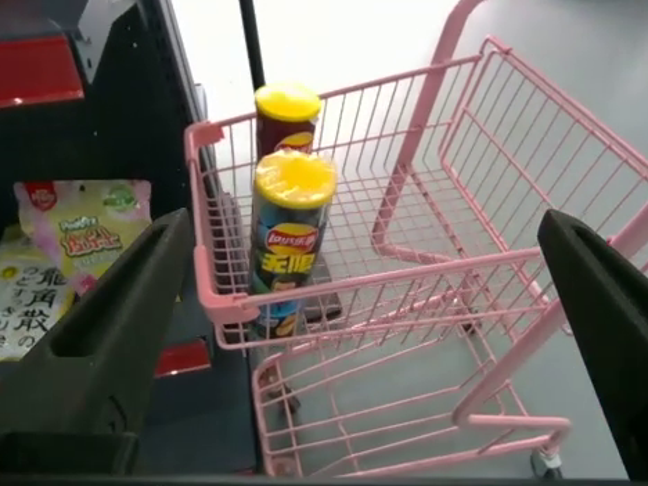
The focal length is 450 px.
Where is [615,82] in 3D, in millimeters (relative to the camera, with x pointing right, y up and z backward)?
(1405, 775, -2184)

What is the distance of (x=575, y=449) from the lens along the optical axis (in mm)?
999

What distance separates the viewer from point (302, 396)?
1.088m

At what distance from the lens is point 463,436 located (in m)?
1.014

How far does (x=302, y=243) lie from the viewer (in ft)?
1.311

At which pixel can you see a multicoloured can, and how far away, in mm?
[288,229], 385 mm

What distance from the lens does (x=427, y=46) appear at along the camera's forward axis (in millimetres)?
2399

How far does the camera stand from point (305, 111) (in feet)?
1.538

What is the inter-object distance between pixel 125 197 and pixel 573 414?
41.39 inches

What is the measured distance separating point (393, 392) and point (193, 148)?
2.598ft

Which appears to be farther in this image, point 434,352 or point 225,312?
point 434,352

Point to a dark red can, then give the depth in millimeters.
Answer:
(285,123), 466 millimeters

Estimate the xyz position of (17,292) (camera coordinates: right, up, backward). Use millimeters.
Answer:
(-440, -72, -660)

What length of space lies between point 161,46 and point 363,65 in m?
1.787

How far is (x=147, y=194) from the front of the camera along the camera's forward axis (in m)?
0.554

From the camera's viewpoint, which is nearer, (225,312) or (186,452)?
(225,312)

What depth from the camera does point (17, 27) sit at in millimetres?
315

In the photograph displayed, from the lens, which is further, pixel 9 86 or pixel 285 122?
pixel 285 122

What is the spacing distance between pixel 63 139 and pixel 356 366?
0.813 metres
